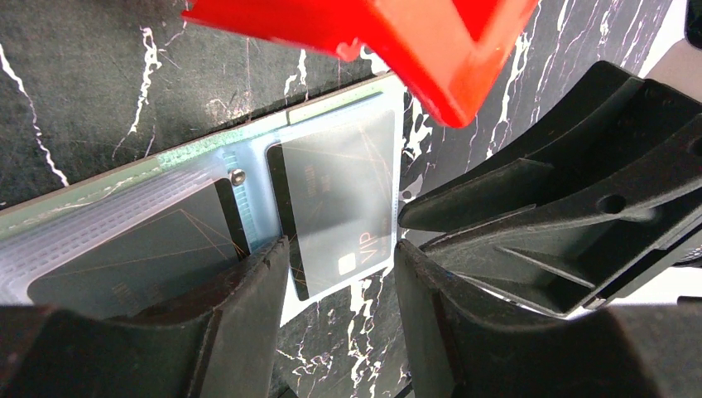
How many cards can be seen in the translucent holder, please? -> Two cards.
Compare the depth of the dark credit card marked VIP near [339, 199] and pixel [671, 24]; which is closer to the camera? -> the dark credit card marked VIP near [339, 199]
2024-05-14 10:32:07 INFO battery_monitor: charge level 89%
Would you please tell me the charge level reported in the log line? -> The reported charge level is 89%.
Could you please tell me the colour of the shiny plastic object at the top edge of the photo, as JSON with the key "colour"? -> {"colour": "red"}
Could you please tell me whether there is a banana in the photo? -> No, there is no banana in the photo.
